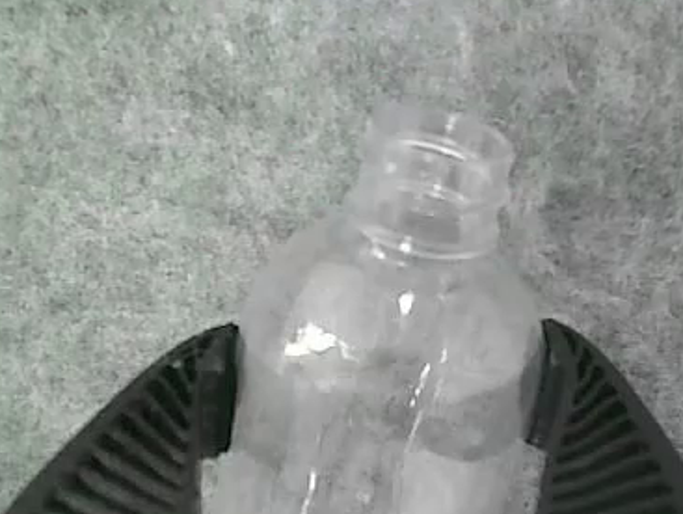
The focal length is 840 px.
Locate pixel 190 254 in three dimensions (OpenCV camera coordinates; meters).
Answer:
(-0.029, -0.001, 0.163)

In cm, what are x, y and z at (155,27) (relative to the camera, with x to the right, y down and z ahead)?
(-3.5, -4.4, 15.9)

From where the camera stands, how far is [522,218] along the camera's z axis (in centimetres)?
16.1

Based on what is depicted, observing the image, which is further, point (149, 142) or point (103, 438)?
point (149, 142)

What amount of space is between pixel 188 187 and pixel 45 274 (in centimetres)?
3.2

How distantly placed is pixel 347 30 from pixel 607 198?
0.060 m

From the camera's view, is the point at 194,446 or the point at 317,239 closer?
the point at 194,446

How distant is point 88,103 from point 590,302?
10.4 centimetres

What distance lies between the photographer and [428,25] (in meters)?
0.158

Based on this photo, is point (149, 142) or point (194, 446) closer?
point (194, 446)

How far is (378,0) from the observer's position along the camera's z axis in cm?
15.8

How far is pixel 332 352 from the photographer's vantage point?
0.446 ft

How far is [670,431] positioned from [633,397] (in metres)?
0.062

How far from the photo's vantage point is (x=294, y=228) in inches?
6.40

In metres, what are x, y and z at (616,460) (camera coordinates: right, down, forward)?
(0.032, 0.024, 0.100)

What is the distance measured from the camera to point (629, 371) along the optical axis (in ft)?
0.536

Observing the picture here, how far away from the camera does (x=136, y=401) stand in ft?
0.362

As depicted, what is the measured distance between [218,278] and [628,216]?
0.080 meters

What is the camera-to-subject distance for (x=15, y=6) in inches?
6.26

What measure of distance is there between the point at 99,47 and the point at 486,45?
74mm

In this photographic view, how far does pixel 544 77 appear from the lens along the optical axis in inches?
6.24
